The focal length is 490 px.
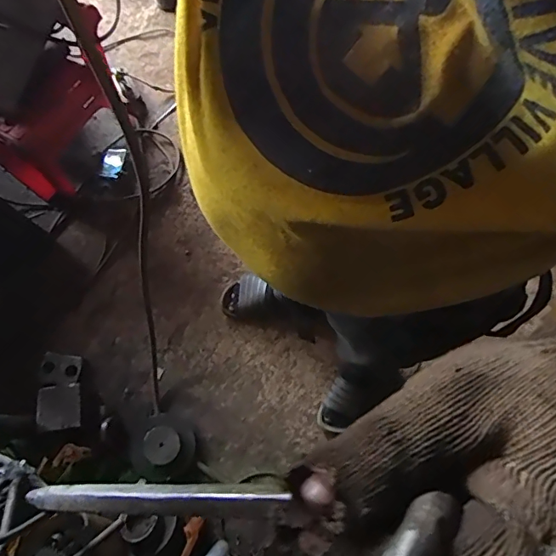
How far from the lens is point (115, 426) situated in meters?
1.123

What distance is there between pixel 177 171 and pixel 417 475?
4.350 feet

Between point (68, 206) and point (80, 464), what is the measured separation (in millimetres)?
690

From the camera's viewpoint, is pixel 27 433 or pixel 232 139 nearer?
pixel 232 139

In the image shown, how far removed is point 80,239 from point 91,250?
0.047 m

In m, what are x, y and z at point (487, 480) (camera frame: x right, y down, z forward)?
(0.059, 0.057, 0.137)

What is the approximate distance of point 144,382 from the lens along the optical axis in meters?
1.179

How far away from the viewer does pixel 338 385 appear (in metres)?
1.135

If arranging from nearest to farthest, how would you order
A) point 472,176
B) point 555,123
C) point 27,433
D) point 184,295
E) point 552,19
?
point 552,19
point 555,123
point 472,176
point 27,433
point 184,295

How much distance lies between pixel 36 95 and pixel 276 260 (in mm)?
1124

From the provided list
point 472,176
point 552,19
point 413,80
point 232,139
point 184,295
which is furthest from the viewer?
point 184,295

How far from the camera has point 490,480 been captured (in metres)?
0.137

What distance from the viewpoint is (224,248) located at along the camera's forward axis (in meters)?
1.298

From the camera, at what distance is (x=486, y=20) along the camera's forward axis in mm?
155

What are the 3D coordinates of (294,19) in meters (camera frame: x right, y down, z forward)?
(0.007, -0.111, 0.209)

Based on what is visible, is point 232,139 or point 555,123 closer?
point 555,123

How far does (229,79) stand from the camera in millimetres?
240

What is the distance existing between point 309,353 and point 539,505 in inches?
42.40

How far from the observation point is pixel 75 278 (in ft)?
4.228

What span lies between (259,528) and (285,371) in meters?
0.347

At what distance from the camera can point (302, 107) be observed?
22.3cm

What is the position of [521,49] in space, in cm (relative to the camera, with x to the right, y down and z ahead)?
(7.6, -7.1, 15.2)
